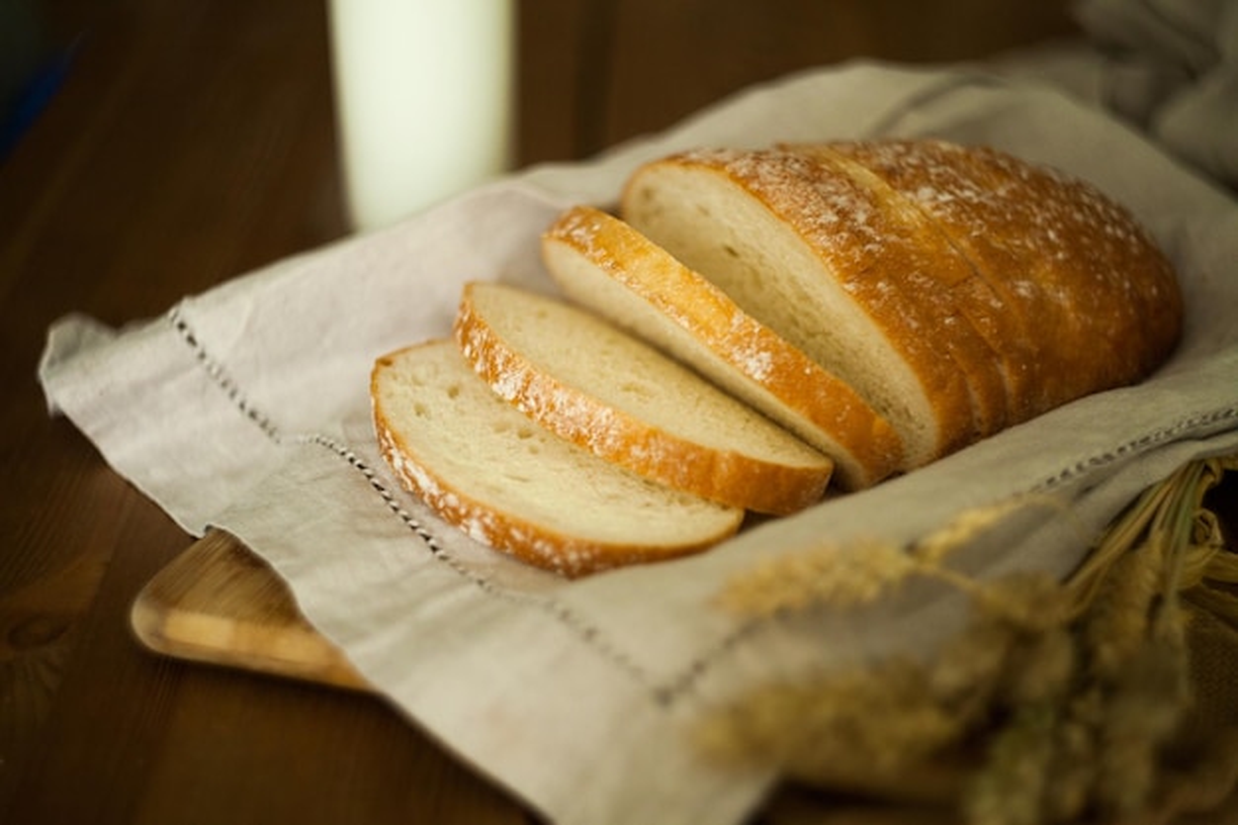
How far off is the spot at pixel [58, 564] from whoever took this picture?
a. 25.5 centimeters
b. 52.8 centimeters
=> b. 52.8 centimeters
How far off is the bread slice seen at [633, 400] from whoever took this picture?
a. 30.1 centimeters
b. 16.4 centimeters
c. 55.5 centimeters
d. 102.4 centimeters
=> c. 55.5 centimeters
How far off is the wooden cutting board from whoever took this picture?
a. 49.1 centimeters
b. 82.6 centimeters
=> a. 49.1 centimeters
How far off is the loaf of bread seen at [770, 343] from whoever took this picture?
a. 54.5 centimeters
b. 99.3 centimeters
=> a. 54.5 centimeters
How far off is the white wheat bread seen at [865, 295] from whoever took this picture?
a. 36.6 centimeters
b. 24.6 centimeters
c. 54.6 centimeters
=> c. 54.6 centimeters
